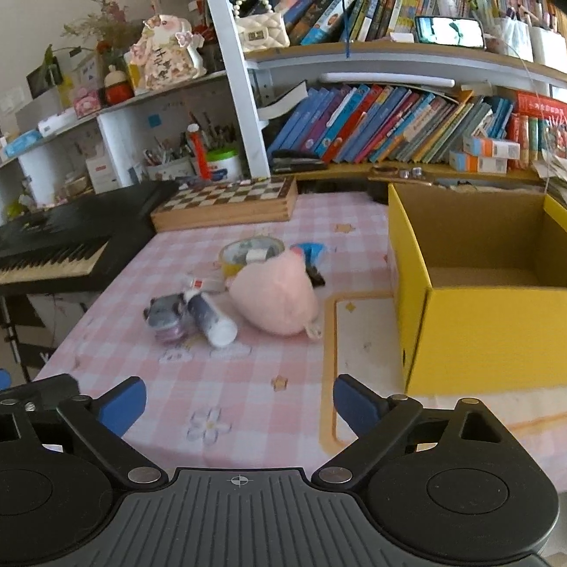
How wide must the gripper open to fit around the plush seen at <277, 301>? Measure in m.
~0.083m.
camera to the box seen at <493, 314> distance pls
Measure in m.
~0.176m.
